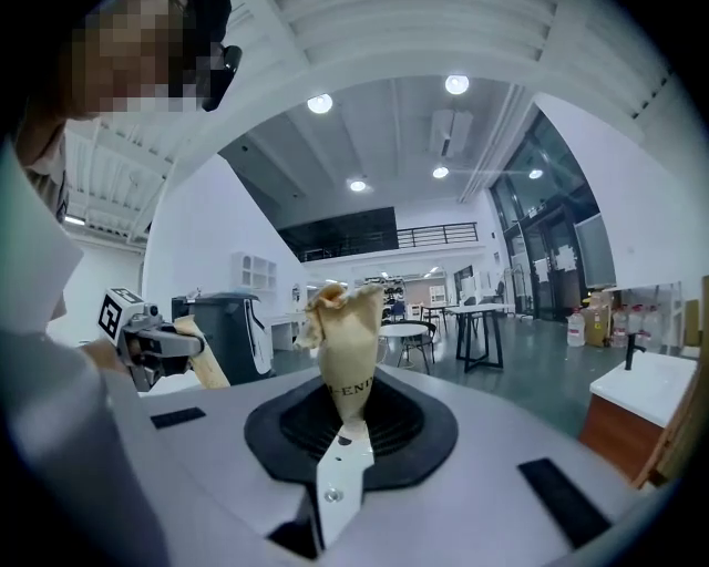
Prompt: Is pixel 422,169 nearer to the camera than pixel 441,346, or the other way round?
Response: Pixel 441,346.

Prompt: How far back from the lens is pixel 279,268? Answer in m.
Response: 3.94 m.

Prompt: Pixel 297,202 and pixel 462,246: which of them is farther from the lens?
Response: Pixel 297,202.

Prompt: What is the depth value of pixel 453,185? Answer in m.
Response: 6.01 m.

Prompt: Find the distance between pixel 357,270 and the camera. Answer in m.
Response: 7.26 m.

